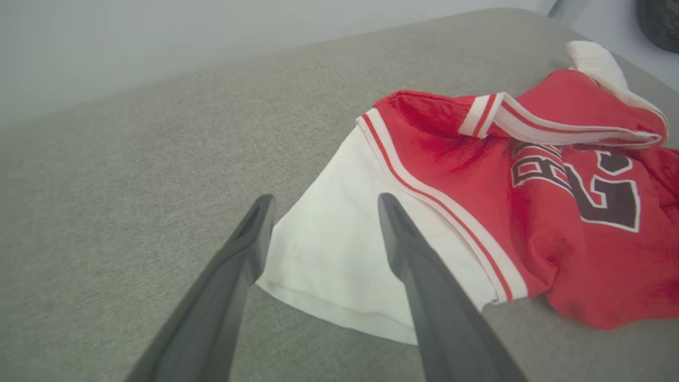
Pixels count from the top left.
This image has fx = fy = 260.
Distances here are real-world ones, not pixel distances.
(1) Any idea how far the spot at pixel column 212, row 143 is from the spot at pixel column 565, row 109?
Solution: Straight line: 313 mm.
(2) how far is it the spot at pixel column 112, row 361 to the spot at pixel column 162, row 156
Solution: 142 mm
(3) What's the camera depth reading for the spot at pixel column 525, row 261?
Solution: 153 mm or so.
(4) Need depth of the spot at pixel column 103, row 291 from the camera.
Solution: 147 mm, roughly.
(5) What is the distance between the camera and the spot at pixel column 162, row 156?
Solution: Looks like 207 mm.
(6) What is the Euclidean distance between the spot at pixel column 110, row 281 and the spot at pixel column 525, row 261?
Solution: Around 251 mm, point to point.
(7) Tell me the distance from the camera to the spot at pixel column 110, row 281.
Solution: Approximately 150 mm.
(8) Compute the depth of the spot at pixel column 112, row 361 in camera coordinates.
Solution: Roughly 129 mm.
